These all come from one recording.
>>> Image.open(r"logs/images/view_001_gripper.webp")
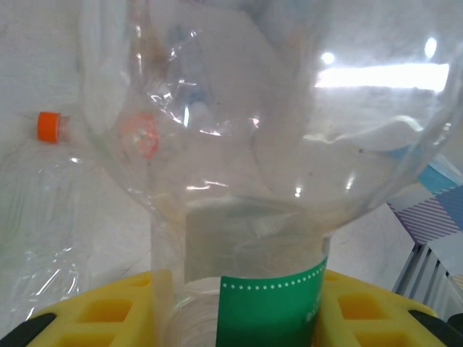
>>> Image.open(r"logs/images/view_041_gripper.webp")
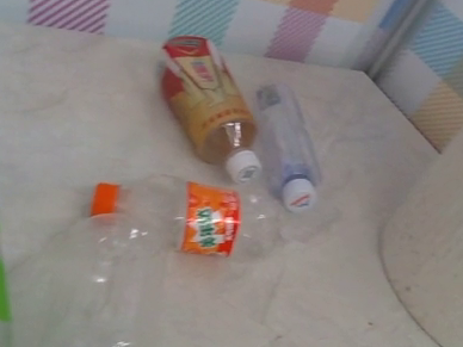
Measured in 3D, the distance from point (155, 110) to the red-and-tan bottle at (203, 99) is 75 mm.
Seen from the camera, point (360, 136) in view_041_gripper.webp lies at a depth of 678 mm.
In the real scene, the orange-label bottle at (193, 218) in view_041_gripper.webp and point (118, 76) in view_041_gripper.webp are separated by 250 mm, point to point.
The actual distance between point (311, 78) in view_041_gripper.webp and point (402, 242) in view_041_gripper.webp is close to 371 mm.
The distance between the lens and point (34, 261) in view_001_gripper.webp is 242 mm.
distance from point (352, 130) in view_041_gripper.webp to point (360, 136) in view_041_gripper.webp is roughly 14 mm
